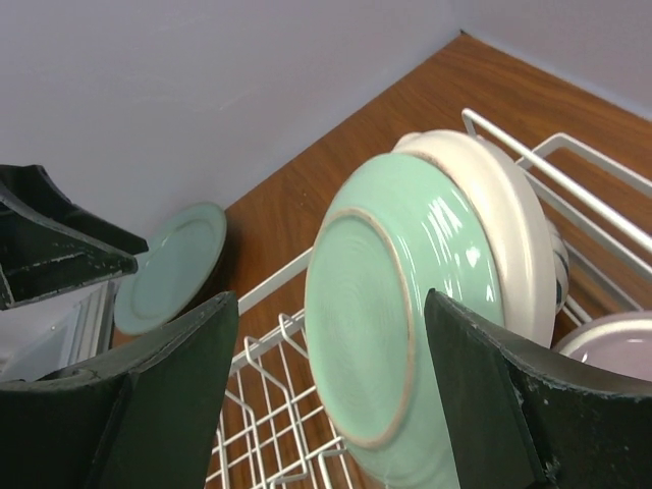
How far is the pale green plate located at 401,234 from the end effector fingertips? Around 5.8 centimeters
